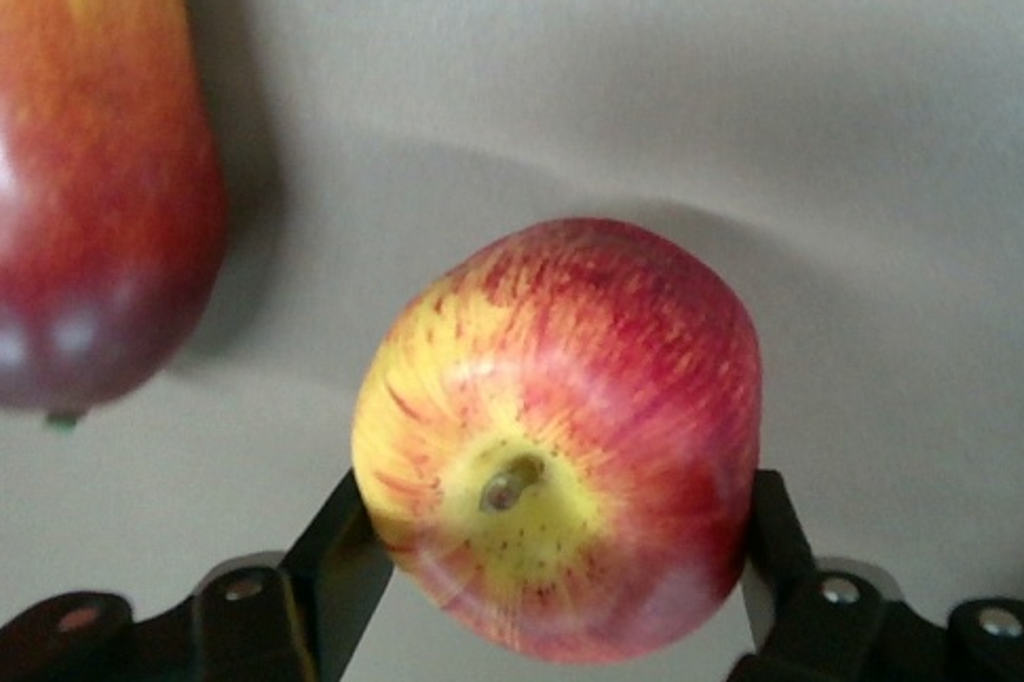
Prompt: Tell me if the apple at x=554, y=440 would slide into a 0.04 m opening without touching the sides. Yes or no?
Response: no

